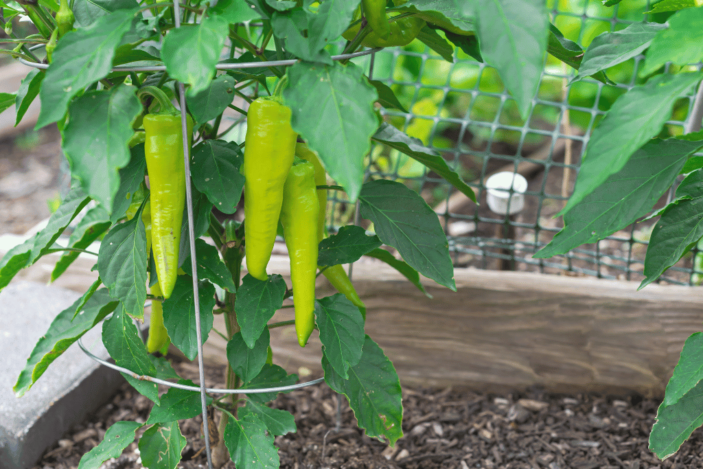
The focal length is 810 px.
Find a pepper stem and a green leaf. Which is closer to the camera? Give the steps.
Pepper stem: at (158, 98), depth ≈ 58.3 cm
Green leaf: at (333, 117), depth ≈ 52.7 cm
Compare the depths: 52.7 < 58.3
Closer to the camera: green leaf
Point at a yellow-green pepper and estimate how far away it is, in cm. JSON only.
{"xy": [165, 185], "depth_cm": 59.6}
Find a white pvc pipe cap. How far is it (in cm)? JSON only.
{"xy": [504, 193], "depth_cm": 107.8}
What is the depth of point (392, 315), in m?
0.950
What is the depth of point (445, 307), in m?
0.940
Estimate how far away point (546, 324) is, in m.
0.933
